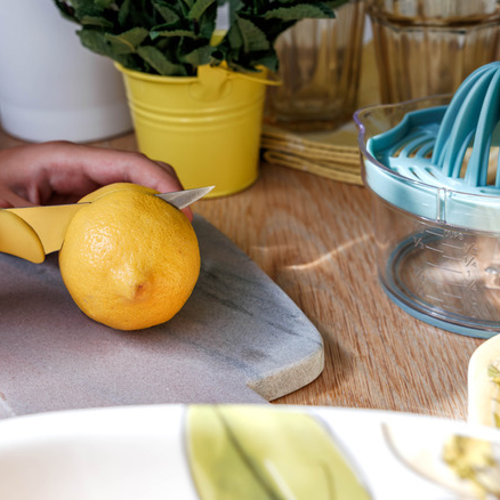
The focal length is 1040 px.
The estimate for the length of the yellow metal plant pot seen at (201, 125) is eleven centimetres.
Between the marble cutting board seen at (140, 363) and the yellow metal plant pot seen at (201, 125), the one lying at greater depth is the yellow metal plant pot.
